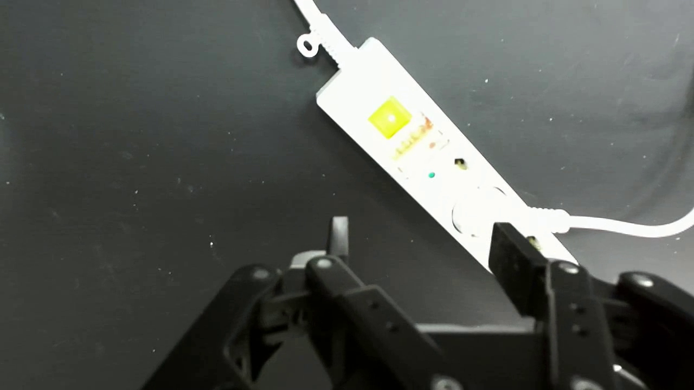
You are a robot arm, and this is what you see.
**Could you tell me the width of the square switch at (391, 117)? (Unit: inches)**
1 inch.

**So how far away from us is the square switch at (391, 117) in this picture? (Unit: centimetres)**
26 centimetres.

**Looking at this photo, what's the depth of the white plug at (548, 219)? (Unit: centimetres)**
27 centimetres.

